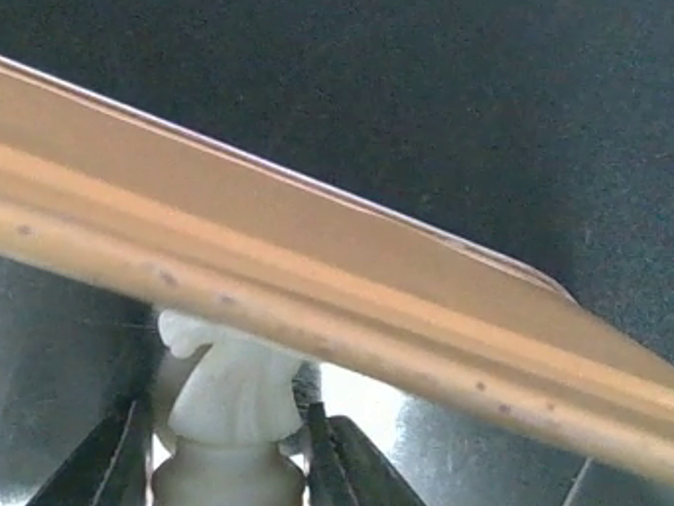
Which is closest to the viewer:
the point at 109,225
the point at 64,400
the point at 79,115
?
the point at 109,225

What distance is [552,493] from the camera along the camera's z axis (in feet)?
0.40

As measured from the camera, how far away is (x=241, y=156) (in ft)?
0.30

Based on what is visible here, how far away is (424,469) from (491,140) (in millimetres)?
47

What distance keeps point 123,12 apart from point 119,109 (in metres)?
0.01

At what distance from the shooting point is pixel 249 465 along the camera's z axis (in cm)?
8.9

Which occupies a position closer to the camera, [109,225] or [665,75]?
[109,225]

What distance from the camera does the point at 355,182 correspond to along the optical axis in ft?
0.32

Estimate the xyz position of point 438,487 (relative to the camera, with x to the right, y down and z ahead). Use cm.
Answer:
(1.4, 3.3, 11.5)

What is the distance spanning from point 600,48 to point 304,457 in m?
0.06

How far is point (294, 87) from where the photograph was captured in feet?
0.30

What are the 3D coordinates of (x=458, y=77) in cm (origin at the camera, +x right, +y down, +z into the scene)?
(1.5, -2.2, 9.8)

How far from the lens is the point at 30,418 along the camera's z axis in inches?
3.69

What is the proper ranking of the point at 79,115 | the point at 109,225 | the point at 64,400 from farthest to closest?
the point at 64,400 > the point at 79,115 > the point at 109,225

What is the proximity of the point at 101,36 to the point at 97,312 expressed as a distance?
3.3 centimetres

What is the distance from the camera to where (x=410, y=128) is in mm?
99

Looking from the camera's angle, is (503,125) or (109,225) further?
(503,125)

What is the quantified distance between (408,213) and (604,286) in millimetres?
31

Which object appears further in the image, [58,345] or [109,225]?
[58,345]

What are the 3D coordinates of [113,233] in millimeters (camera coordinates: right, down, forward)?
(-13, -1, 45)

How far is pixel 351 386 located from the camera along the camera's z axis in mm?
106

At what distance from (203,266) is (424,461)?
75mm

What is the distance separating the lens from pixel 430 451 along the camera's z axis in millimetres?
113
